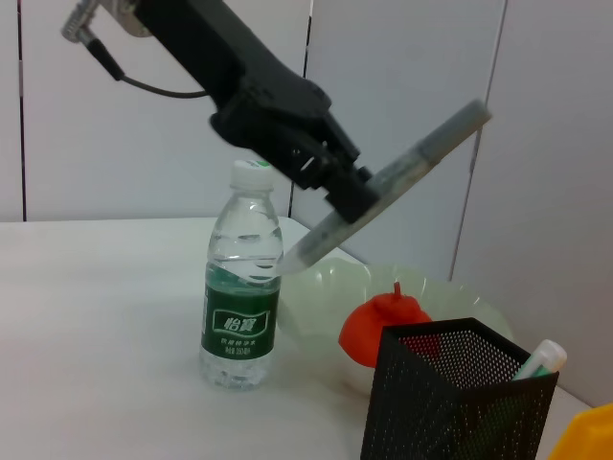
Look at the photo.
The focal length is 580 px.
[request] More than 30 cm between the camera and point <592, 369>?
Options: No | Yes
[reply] Yes
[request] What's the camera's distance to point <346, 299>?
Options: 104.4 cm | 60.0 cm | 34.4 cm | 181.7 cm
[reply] 60.0 cm
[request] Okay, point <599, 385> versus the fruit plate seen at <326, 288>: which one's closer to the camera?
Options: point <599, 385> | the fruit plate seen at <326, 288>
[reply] point <599, 385>
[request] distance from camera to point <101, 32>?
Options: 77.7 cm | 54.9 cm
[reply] 77.7 cm
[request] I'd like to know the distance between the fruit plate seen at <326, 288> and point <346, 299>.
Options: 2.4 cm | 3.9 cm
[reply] 2.4 cm
